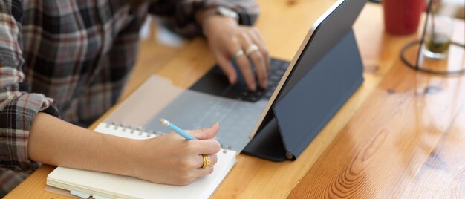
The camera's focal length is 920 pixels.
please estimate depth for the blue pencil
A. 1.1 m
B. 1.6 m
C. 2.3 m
A
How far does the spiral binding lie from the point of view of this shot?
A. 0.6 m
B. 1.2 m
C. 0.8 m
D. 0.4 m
B
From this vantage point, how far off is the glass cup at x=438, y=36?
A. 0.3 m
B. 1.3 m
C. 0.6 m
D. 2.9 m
B
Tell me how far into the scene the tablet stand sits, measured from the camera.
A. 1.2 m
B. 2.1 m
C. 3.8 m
A
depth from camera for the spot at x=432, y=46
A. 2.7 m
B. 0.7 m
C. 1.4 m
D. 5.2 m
C
